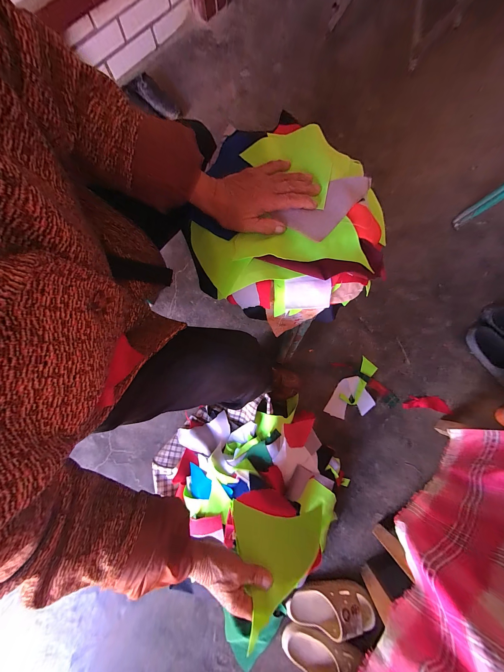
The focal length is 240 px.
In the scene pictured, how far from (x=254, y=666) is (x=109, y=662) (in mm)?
370

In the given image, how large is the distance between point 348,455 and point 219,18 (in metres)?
1.78

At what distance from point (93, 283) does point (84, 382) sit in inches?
3.71

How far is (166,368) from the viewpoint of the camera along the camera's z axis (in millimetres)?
338

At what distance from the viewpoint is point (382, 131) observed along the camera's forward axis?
0.97 meters

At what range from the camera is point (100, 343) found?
0.804 feet

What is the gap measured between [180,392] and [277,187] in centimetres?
31.8

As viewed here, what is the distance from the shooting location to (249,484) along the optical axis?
596 mm

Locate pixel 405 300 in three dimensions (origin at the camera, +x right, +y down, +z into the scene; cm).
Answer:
(50.7, -11.8, 80.1)

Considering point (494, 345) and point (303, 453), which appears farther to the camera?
point (494, 345)

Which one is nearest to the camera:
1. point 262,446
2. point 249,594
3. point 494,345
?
point 249,594

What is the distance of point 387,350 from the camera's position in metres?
0.77

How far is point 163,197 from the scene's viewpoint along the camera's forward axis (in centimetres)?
33.5

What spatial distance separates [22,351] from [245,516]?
0.50 metres

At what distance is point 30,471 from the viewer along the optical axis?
0.597 feet

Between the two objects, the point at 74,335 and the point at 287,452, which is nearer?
the point at 74,335

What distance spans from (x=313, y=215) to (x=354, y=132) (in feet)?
3.08

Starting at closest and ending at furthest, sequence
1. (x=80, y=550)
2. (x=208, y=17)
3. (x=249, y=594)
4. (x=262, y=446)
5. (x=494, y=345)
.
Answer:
(x=80, y=550) < (x=249, y=594) < (x=262, y=446) < (x=494, y=345) < (x=208, y=17)

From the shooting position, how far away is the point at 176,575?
311mm

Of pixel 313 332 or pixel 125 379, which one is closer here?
pixel 125 379

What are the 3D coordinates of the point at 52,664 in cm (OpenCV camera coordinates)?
(-50.0, 82.3, 60.9)

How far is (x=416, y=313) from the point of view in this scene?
791mm

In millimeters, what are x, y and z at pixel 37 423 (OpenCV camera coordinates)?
(-180, 73, 203)
